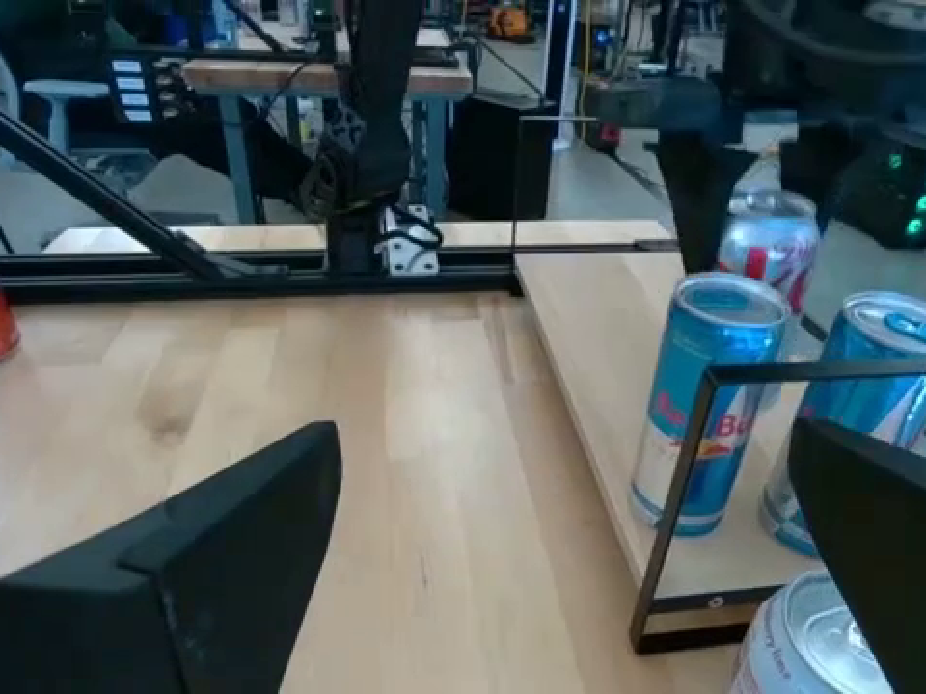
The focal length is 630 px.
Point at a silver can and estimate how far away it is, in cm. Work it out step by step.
Position in the image: (770, 240)
Opposite edges: (719, 245), (811, 268)
Span in the image = sqrt((811 - 719)^2 + (268 - 245)^2) = 95 px
Actual span ≈ 5.0 cm
Distance = focal length * actual span / span in the image = 630 * 5.0 / 95 = 33.2 cm
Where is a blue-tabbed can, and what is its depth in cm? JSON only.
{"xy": [892, 326], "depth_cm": 27.5}
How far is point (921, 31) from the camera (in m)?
0.242
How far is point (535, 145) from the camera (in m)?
2.546
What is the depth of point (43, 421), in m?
0.458
